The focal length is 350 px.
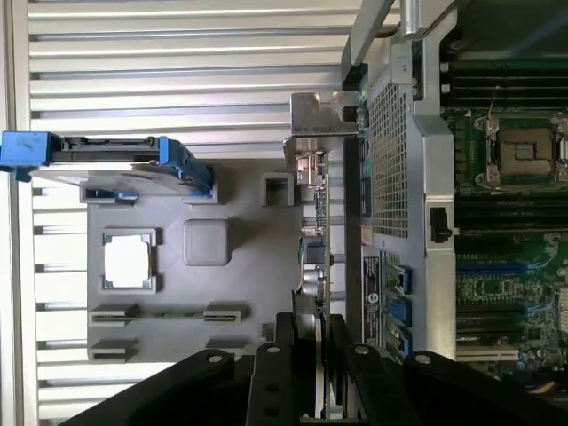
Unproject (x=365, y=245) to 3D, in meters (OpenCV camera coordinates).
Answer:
(0.081, 0.028, 0.347)

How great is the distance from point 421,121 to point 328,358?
5.78 inches

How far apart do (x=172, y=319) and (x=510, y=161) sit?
1.202ft

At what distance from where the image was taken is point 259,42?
0.36 meters

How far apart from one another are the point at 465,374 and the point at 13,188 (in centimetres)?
43.4

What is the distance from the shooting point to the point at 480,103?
0.34 metres

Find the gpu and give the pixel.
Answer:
(315,230)

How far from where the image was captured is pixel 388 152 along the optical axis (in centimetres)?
26.0

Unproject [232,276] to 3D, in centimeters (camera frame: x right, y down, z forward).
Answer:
(-5.1, 6.1, 35.7)

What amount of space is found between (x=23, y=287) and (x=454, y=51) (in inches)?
19.41

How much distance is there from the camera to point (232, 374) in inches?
3.85

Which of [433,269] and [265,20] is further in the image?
[265,20]

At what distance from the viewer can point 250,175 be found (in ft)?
1.18

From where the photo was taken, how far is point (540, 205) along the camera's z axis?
0.34 m

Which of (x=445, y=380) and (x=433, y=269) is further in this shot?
(x=433, y=269)

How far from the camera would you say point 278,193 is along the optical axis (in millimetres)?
342

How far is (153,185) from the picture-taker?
0.895 ft

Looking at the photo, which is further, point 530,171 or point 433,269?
point 530,171
